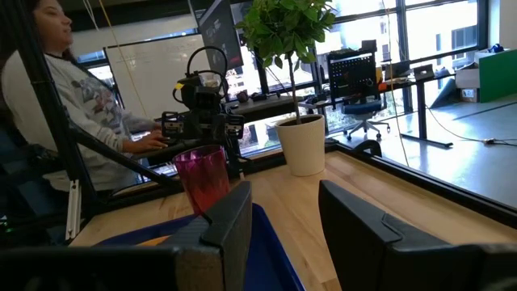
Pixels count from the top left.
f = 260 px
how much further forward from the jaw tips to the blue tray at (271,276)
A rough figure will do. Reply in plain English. Looking down the gripper's axis, the fingertips are behind the blue tray by 183 millimetres.
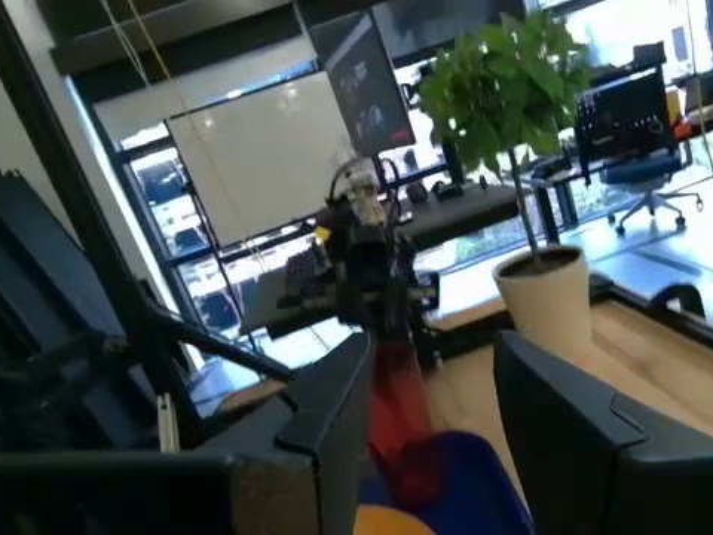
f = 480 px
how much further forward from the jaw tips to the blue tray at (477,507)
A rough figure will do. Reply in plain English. Looking down the gripper's axis, the fingertips are behind the blue tray by 272 millimetres.
